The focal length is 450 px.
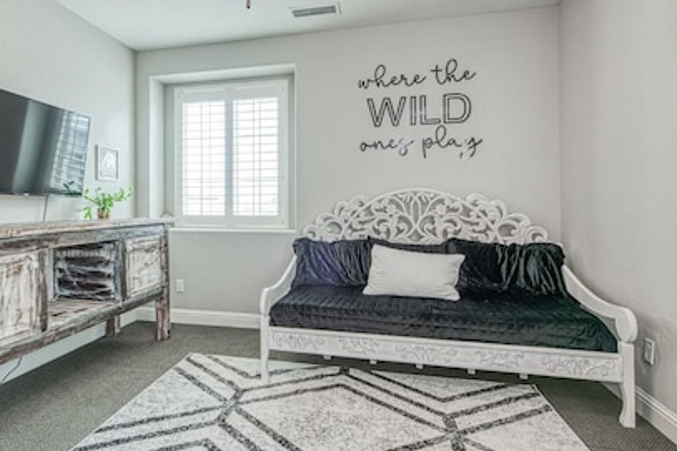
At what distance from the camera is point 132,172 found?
4.03 metres

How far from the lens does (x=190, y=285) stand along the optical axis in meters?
4.15

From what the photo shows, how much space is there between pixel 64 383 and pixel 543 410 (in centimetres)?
281

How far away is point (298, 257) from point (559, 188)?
2.06 metres

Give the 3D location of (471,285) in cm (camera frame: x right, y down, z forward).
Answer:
(91, 42, 345)

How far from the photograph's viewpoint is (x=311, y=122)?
12.8 feet

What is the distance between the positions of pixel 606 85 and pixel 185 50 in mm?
3290

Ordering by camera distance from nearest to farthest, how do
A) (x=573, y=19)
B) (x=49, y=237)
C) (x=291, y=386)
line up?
(x=49, y=237)
(x=291, y=386)
(x=573, y=19)

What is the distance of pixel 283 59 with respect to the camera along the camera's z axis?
3902 mm

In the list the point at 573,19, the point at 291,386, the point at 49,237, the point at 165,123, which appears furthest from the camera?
the point at 165,123

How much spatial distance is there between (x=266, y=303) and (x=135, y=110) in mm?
2459

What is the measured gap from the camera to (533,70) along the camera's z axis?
12.2 ft

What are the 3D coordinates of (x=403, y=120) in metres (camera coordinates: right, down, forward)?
(0.50, -0.88, 3.82)

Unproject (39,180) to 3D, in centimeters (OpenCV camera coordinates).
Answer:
(-198, -29, 269)

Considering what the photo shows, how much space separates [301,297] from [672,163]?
2071mm

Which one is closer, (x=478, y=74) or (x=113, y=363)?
(x=113, y=363)

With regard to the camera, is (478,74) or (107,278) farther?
(478,74)

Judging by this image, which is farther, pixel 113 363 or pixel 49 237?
pixel 113 363

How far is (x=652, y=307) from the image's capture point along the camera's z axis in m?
2.62

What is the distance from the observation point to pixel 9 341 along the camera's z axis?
2.00 metres

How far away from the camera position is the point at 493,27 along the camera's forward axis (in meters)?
3.71

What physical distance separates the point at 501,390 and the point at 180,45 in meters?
3.73

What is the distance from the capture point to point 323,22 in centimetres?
365
